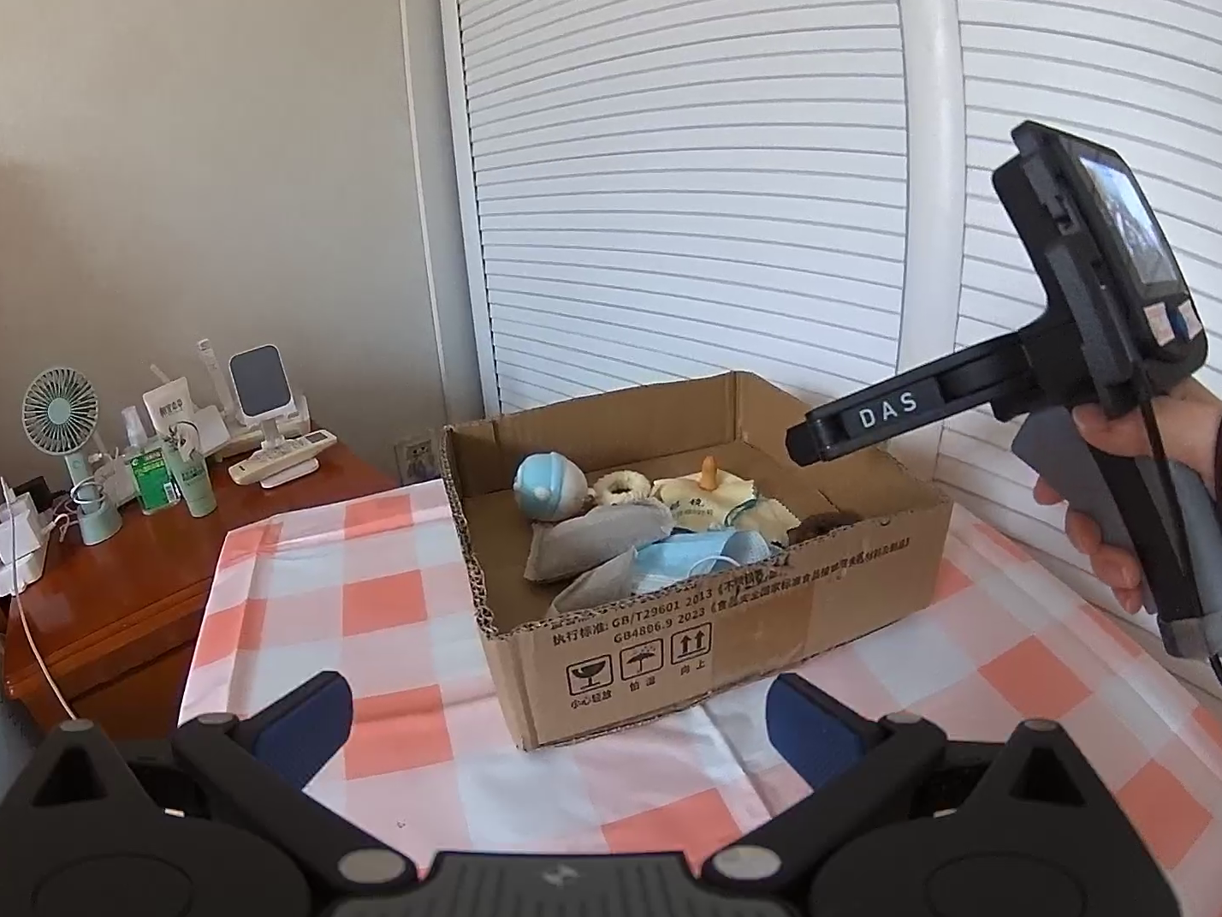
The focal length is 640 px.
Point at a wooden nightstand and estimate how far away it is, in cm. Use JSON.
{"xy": [112, 610], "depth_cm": 50.3}
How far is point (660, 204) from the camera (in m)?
0.661
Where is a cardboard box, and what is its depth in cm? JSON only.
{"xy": [573, 676], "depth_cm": 27.0}
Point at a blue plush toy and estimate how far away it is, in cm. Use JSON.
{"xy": [549, 483], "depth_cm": 41.2}
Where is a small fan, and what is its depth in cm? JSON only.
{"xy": [60, 409], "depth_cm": 55.8}
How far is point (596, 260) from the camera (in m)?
0.782
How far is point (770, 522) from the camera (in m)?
0.392
